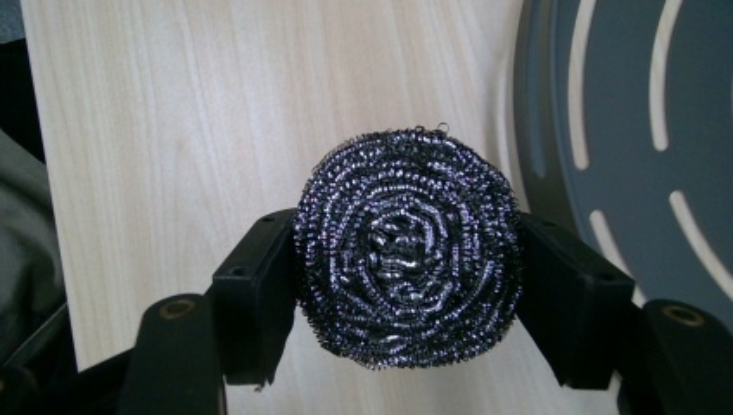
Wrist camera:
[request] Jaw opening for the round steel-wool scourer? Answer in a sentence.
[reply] The physical width of the round steel-wool scourer comes out to 5.0 cm.
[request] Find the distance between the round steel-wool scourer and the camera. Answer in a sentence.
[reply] The camera's distance to the round steel-wool scourer comes out to 8.2 cm.
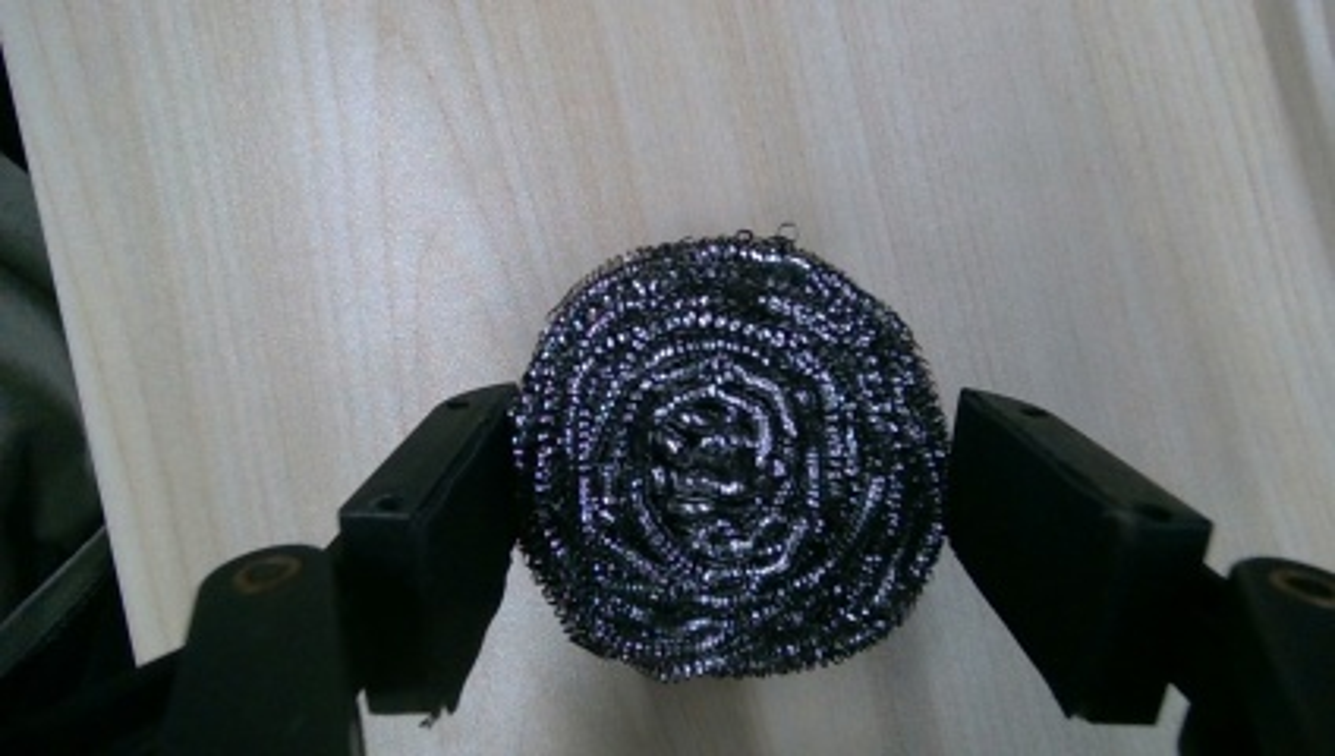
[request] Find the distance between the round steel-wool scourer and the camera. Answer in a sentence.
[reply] The camera's distance to the round steel-wool scourer comes out to 8.4 cm.
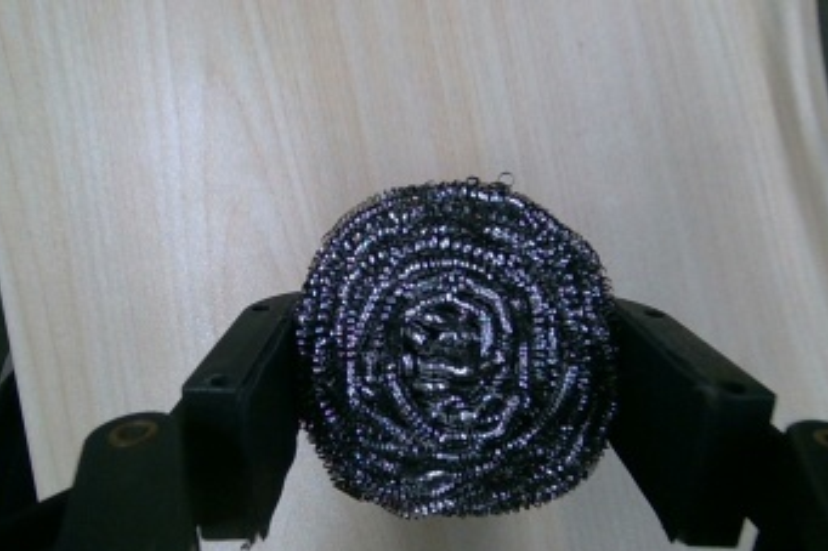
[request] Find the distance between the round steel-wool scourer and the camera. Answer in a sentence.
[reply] The camera's distance to the round steel-wool scourer comes out to 8.1 cm.
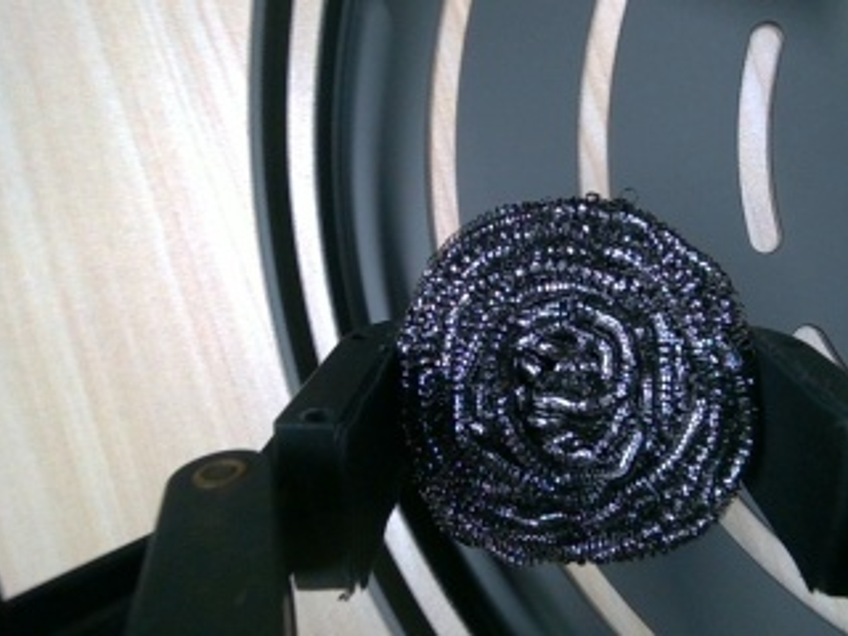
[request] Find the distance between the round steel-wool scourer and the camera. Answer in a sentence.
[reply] The camera's distance to the round steel-wool scourer comes out to 8.0 cm.
